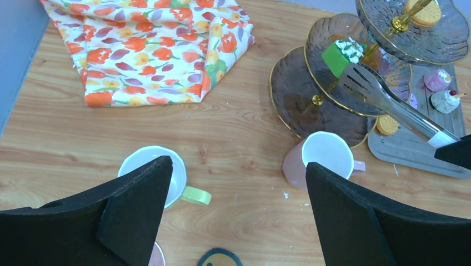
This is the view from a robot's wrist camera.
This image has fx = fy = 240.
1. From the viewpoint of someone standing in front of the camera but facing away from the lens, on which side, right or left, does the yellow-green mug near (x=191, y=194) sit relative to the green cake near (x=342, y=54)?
left
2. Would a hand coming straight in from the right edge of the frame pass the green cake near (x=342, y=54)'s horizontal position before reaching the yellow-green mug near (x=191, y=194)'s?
yes
